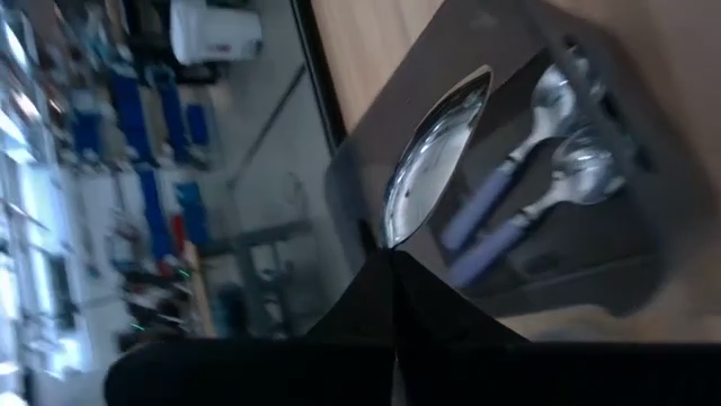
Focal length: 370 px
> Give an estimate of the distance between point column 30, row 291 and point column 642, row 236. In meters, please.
Best guess: 3.72 meters.
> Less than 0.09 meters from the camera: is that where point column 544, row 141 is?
no
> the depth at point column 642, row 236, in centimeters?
I'd say 17 centimeters.
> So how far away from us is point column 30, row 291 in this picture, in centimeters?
Close to 273 centimeters.
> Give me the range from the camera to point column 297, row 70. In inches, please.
It's roughly 92 inches from the lens.
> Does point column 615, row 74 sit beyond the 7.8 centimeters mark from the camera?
yes
